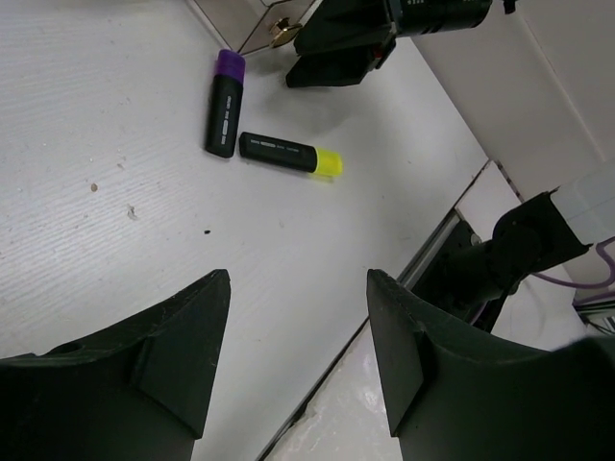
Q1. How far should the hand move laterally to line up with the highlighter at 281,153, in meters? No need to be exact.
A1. Left: 0.02 m.

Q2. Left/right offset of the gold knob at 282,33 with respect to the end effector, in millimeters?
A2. Left: 19 mm.

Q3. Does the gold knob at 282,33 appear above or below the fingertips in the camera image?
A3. Above.

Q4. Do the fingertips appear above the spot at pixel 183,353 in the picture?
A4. Yes.

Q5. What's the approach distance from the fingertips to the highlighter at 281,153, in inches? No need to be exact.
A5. 7 in.

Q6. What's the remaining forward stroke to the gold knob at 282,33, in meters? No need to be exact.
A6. 0.29 m.

